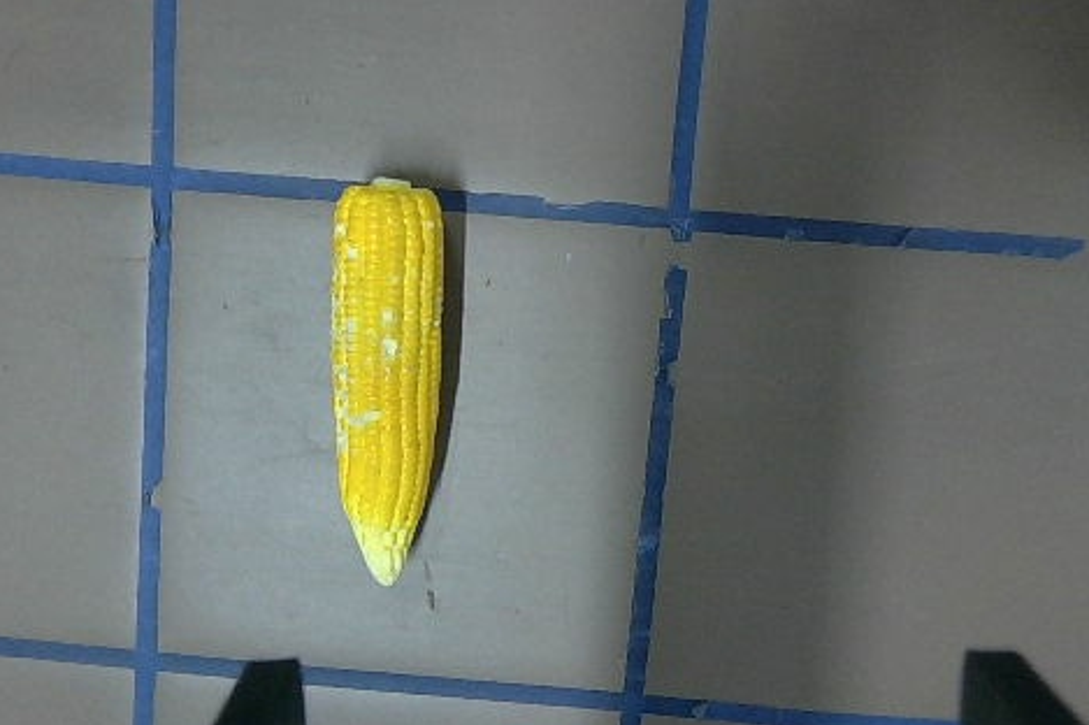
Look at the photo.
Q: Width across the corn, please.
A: 0.049 m.
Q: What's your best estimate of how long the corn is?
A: 0.192 m.
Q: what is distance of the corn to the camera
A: 0.478 m.
